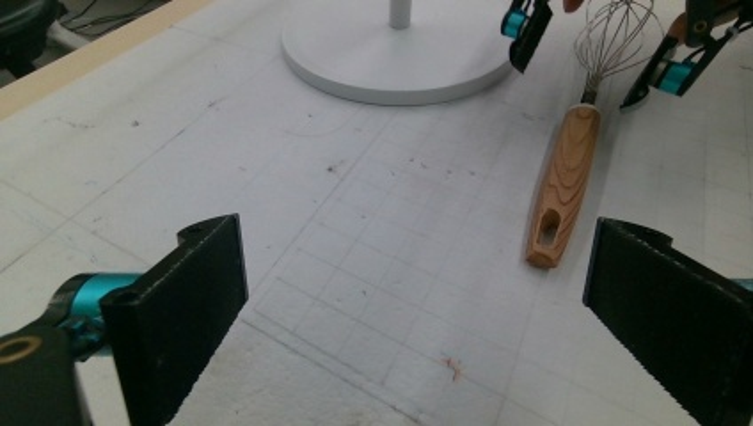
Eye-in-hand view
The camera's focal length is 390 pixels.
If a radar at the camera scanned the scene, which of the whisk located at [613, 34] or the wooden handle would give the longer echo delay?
the whisk
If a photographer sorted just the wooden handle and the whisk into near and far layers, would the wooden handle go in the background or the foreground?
the foreground
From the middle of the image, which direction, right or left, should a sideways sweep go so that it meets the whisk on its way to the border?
right
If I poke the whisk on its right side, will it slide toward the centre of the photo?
yes
